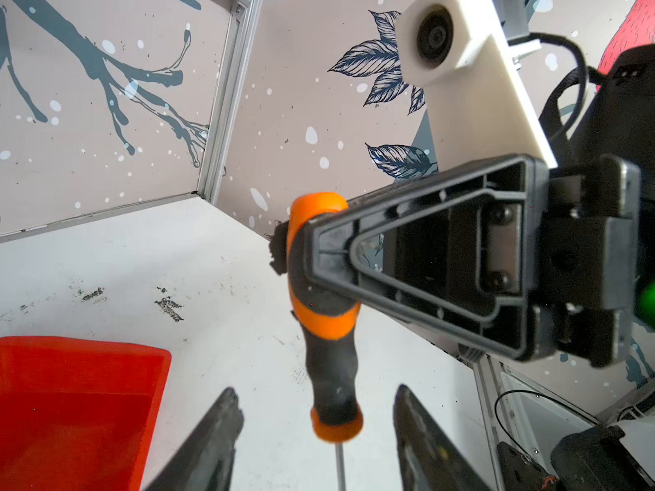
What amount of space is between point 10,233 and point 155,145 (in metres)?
0.26

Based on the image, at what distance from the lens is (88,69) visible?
1.268 ft

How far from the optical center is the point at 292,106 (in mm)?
593

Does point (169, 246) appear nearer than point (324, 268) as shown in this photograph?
No

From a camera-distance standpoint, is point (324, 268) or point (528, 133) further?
point (528, 133)

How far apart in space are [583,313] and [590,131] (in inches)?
4.04

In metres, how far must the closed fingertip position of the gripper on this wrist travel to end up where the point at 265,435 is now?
0.26

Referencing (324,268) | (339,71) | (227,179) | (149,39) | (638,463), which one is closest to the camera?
(324,268)

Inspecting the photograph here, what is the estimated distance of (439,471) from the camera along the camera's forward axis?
0.06 m

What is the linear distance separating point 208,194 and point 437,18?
0.71 m

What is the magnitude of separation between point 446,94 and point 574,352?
0.11 meters

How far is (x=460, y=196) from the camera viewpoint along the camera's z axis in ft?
0.30

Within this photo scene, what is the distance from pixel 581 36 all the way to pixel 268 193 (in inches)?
23.89

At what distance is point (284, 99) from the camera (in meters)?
0.59

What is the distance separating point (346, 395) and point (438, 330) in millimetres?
36

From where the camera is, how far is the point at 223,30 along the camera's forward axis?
0.55 m

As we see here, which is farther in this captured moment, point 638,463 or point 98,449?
point 638,463

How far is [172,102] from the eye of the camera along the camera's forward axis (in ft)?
1.74

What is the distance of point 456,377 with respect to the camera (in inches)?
20.55

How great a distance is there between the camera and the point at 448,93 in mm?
128

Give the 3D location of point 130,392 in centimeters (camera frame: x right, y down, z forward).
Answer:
(-19.7, 13.7, 26.7)

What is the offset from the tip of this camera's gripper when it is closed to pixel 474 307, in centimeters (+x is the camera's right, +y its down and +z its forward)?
(5.6, -2.9, 0.4)

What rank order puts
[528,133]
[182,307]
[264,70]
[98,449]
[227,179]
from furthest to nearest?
[227,179] → [264,70] → [182,307] → [98,449] → [528,133]

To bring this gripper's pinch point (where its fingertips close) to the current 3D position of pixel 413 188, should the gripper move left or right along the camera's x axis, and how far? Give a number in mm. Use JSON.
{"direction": "right", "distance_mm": 33}

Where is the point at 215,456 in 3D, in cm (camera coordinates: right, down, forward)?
(-3.0, 5.3, 7.4)

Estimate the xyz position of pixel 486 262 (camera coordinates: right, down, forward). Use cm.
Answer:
(5.6, 0.5, 10.1)

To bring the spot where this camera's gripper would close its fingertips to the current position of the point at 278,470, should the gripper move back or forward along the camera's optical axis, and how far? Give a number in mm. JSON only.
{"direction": "forward", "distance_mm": 187}
